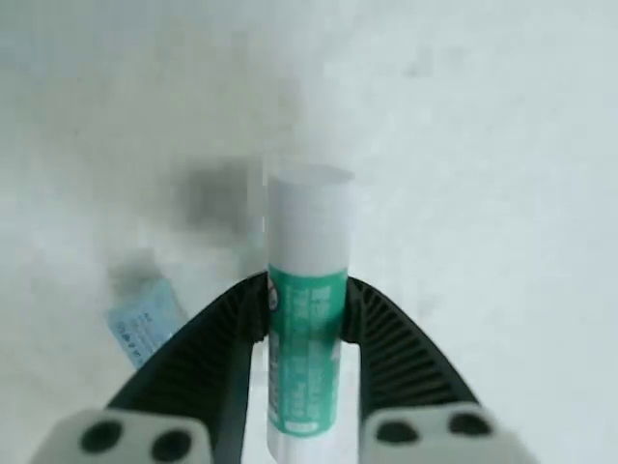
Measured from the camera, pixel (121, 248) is five inches away.
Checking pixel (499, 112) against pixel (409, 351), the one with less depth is pixel (409, 351).
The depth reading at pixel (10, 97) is five inches.
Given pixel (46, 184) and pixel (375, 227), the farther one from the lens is pixel (375, 227).
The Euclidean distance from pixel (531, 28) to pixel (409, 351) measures four inches.
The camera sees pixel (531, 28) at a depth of five inches.
